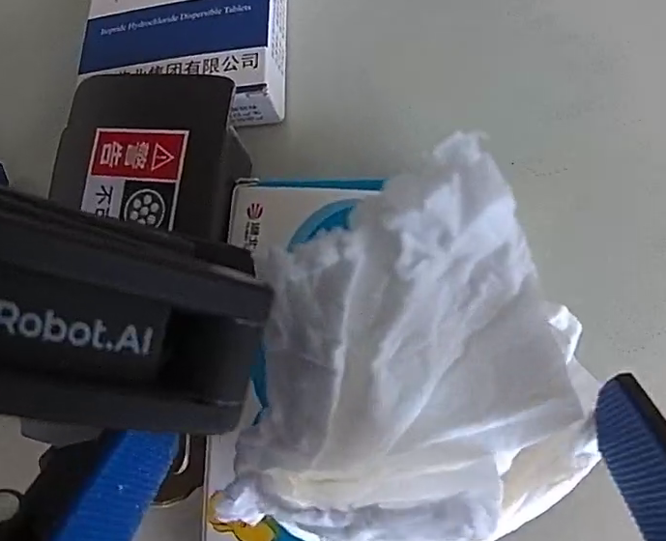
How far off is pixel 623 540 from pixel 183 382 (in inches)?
5.24

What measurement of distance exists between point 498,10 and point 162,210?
4.71 inches

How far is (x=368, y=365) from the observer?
82 mm

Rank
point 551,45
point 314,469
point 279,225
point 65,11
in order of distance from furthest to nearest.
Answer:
point 65,11
point 551,45
point 279,225
point 314,469

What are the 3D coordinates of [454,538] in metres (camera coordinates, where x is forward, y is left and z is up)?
(0.094, -0.020, -0.047)

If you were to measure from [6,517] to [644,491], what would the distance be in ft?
0.317

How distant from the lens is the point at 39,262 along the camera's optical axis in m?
0.059

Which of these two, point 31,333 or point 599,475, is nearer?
point 31,333

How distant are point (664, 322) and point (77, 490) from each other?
0.150 meters

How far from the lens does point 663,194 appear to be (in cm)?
15.4

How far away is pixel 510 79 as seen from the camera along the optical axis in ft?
0.544

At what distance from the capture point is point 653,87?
0.523 feet

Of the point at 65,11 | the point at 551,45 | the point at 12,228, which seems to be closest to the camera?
the point at 12,228

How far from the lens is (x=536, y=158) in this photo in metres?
0.161

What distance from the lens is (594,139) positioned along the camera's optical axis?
160 mm

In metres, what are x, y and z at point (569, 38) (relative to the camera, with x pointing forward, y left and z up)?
(0.166, -0.073, 0.073)

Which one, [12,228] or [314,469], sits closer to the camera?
[12,228]

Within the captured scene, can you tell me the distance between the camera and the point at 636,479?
0.085 m

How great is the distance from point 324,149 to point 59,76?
0.334 ft

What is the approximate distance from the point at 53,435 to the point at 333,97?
0.123m

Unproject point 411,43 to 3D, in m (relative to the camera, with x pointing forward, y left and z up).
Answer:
(0.172, -0.023, 0.069)

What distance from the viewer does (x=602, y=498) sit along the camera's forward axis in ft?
0.472

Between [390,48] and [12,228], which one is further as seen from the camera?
[390,48]
